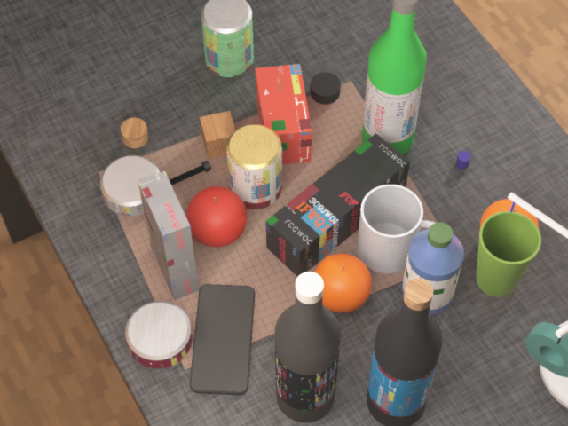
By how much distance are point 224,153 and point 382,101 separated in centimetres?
25.4

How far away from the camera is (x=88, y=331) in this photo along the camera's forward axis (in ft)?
7.786

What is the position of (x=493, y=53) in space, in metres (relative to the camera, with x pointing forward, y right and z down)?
(1.776, 0.322, -0.246)

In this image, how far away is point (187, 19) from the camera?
1.814m

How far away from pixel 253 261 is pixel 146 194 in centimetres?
21.5

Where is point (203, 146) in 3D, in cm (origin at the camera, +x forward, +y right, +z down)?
(168.2, -11.7, -9.7)

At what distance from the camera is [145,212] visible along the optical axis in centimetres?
149.9

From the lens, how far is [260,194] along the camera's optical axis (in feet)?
5.212

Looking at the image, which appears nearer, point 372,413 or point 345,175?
point 372,413

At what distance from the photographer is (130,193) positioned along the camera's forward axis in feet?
5.242

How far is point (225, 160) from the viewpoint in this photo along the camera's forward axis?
1.670 m

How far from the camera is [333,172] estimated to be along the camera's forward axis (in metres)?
1.569

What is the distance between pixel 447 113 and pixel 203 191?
40.4cm

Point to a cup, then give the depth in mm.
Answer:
[506,245], 1411 mm

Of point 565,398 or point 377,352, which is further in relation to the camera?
point 565,398

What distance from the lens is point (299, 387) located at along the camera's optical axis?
136.7 cm

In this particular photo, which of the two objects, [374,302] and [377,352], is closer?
[377,352]

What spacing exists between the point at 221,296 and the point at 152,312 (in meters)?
0.099
